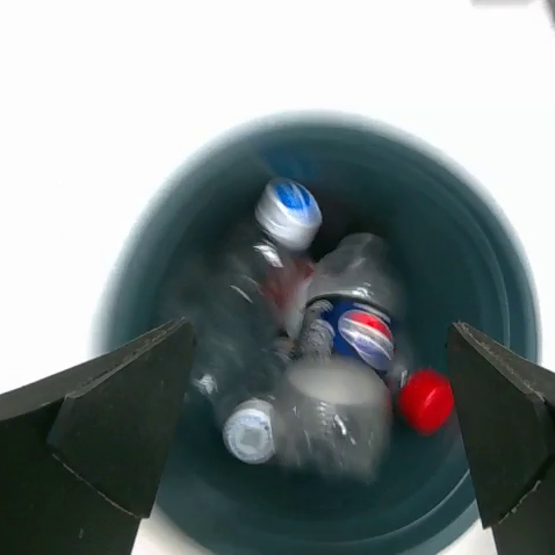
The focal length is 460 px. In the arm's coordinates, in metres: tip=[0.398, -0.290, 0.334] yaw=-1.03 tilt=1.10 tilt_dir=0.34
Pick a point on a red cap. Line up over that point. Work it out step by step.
Red cap: at (425, 399)
Going straight down, the gripper lands at: (211, 351)
Offset right in the image ≈ 0.111 m
Offset up in the image ≈ -0.033 m
Image right, in the arm's axes = (cos(yaw), sin(yaw)) = (cos(-1.03), sin(-1.03)) = (0.515, -0.857)
Image up, in the arm's axes = (-sin(yaw), cos(yaw)) = (0.857, 0.515)
Move = offset right × image right + offset up × image up = 0.111 × (0.515, -0.857) + (-0.033) × (0.857, 0.515) = (0.029, -0.112) m
Target = tip + move = (0.398, -0.290) + (0.029, -0.112) = (0.427, -0.402) m
Length of the move = √(0.029² + (-0.112)²) = 0.116 m
Lined up to begin with (within 0.02 m)? 0.116 ≥ 0.02, so no
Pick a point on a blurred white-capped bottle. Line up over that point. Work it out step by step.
Blurred white-capped bottle: at (250, 433)
Going straight down, the gripper lands at: (211, 351)
Offset right in the image ≈ 0.007 m
Offset up in the image ≈ -0.052 m
Image right, in the arm's axes = (cos(yaw), sin(yaw)) = (cos(-1.03), sin(-1.03)) = (0.515, -0.857)
Image up, in the arm's axes = (-sin(yaw), cos(yaw)) = (0.857, 0.515)
Move = offset right × image right + offset up × image up = 0.007 × (0.515, -0.857) + (-0.052) × (0.857, 0.515) = (-0.041, -0.033) m
Target = tip + move = (0.398, -0.290) + (-0.041, -0.033) = (0.357, -0.323) m
Length of the move = √((-0.041)² + (-0.033)²) = 0.053 m
Lined up to begin with (within 0.02 m)? 0.053 ≥ 0.02, so no
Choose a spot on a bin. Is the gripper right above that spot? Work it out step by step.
Bin: at (499, 288)
Going straight down, the gripper lands at: (211, 351)
Offset right in the image ≈ 0.142 m
Offset up in the image ≈ 0.034 m
Image right, in the arm's axes = (cos(yaw), sin(yaw)) = (cos(-1.03), sin(-1.03)) = (0.515, -0.857)
Image up, in the arm's axes = (-sin(yaw), cos(yaw)) = (0.857, 0.515)
Move = offset right × image right + offset up × image up = 0.142 × (0.515, -0.857) + 0.034 × (0.857, 0.515) = (0.102, -0.104) m
Target = tip + move = (0.398, -0.290) + (0.102, -0.104) = (0.500, -0.394) m
Length of the move = √(0.102² + (-0.104)²) = 0.146 m
Lined up (within 0.02 m)? 0.146 ≥ 0.02, so no
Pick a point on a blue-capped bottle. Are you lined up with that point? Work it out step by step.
Blue-capped bottle: at (288, 211)
Going straight down, the gripper lands at: (211, 351)
Offset right in the image ≈ 0.023 m
Offset up in the image ≈ 0.083 m
Image right, in the arm's axes = (cos(yaw), sin(yaw)) = (cos(-1.03), sin(-1.03)) = (0.515, -0.857)
Image up, in the arm's axes = (-sin(yaw), cos(yaw)) = (0.857, 0.515)
Move = offset right × image right + offset up × image up = 0.023 × (0.515, -0.857) + 0.083 × (0.857, 0.515) = (0.083, 0.023) m
Target = tip + move = (0.398, -0.290) + (0.083, 0.023) = (0.481, -0.267) m
Length of the move = √(0.083² + 0.023²) = 0.086 m
Lined up (within 0.02 m)? 0.086 ≥ 0.02, so no
